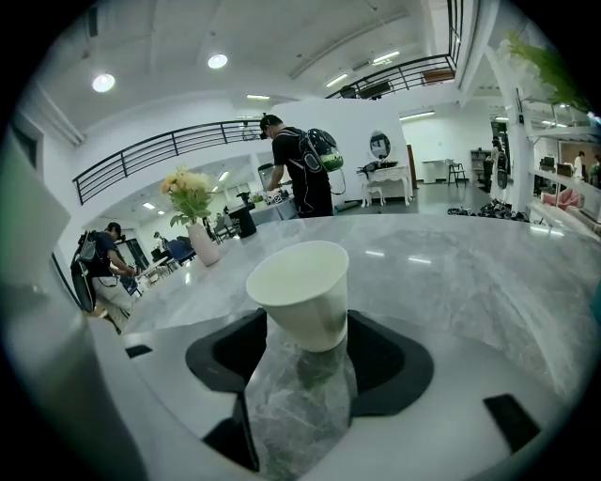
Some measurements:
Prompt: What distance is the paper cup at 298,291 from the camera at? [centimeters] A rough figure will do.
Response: 7 centimeters

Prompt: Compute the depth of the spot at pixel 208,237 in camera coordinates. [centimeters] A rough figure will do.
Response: 36 centimeters

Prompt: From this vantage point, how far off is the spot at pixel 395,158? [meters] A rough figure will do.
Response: 2.11 meters

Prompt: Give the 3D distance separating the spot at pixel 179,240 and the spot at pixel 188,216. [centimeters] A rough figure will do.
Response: 282 centimeters

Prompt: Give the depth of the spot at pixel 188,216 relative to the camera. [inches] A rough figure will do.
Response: 12 inches

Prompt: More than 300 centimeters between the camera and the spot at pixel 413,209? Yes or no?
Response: no

